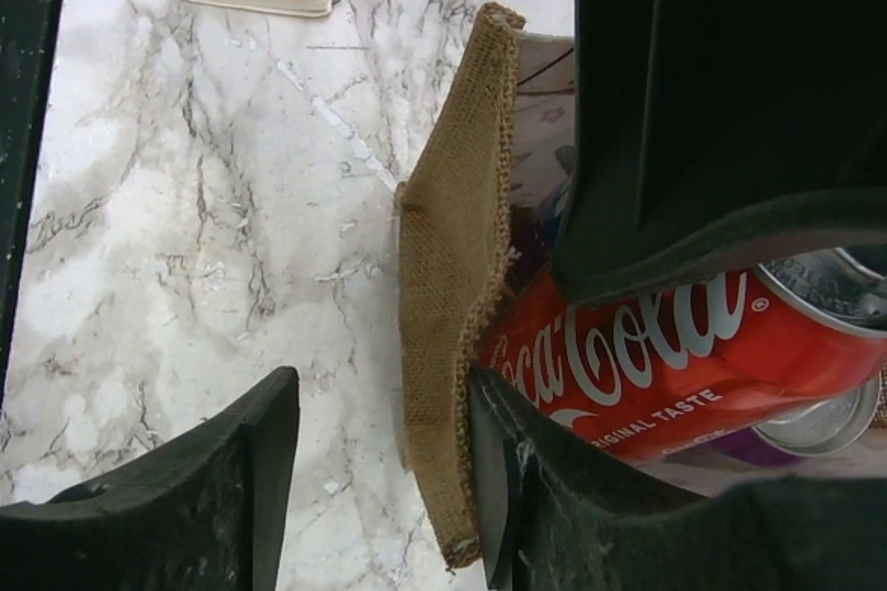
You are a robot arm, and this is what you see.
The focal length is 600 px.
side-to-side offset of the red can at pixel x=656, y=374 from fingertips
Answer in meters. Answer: Right by 0.059 meters.
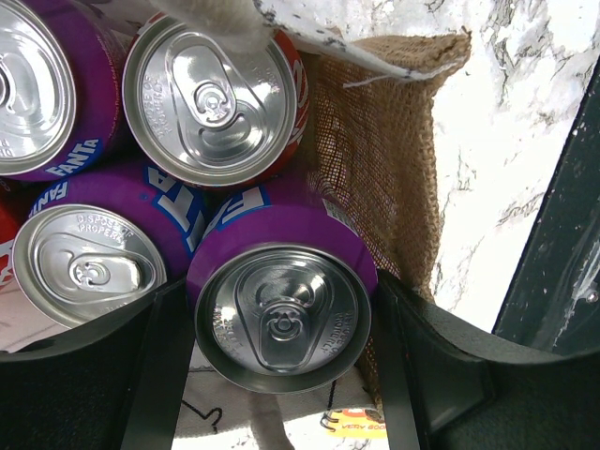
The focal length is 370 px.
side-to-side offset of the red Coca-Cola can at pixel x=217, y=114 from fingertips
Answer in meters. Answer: Left by 0.019 meters.
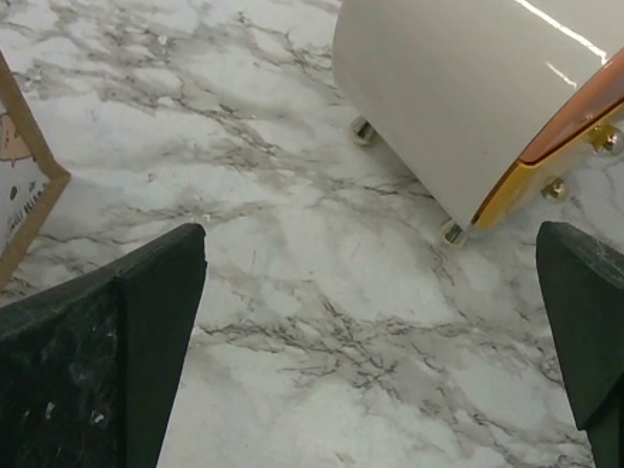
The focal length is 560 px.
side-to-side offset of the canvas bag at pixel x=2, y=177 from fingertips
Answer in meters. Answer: Left by 0.245 meters.
